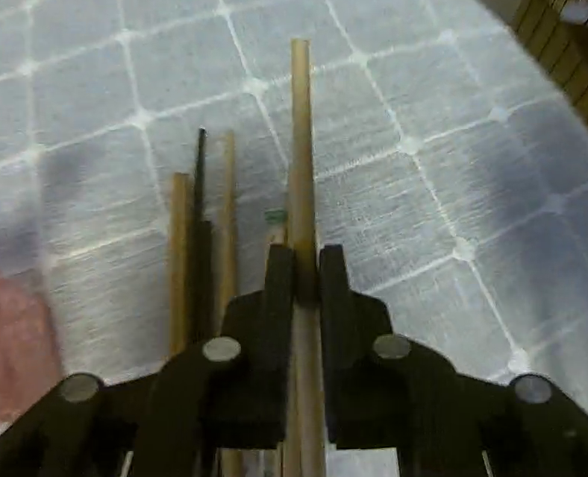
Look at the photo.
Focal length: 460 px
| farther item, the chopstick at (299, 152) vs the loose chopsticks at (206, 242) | loose chopsticks |
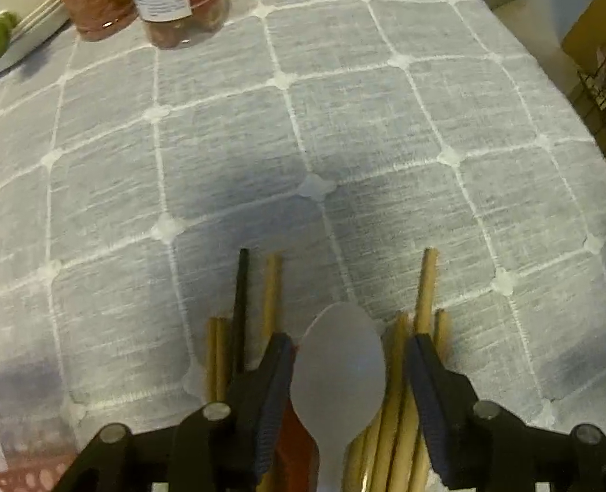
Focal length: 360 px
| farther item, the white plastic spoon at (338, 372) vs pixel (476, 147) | pixel (476, 147) |
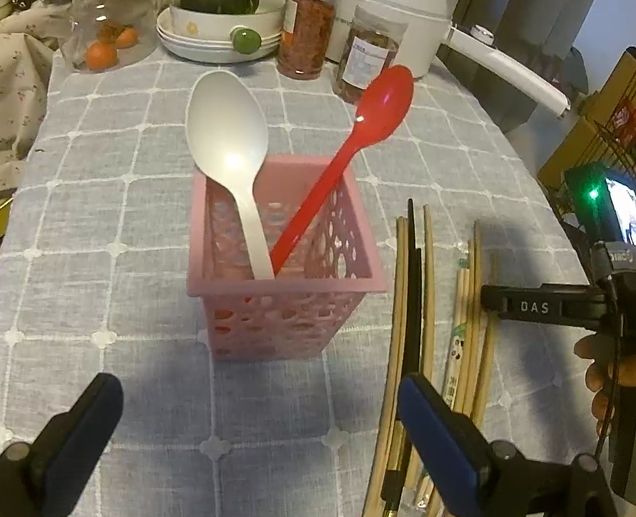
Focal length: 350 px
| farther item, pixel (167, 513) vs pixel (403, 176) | pixel (403, 176) |
